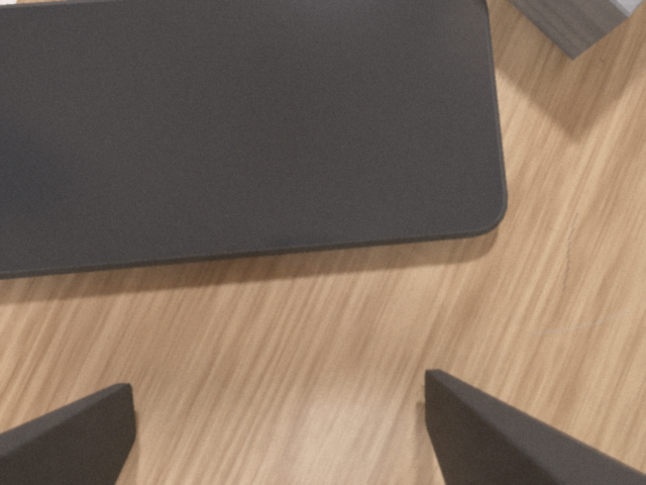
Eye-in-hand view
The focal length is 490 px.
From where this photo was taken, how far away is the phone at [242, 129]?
12.8 centimeters

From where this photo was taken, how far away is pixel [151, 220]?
12.6 centimeters

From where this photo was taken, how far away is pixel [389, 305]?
13.5 centimeters

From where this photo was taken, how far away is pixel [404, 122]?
12.9 centimeters

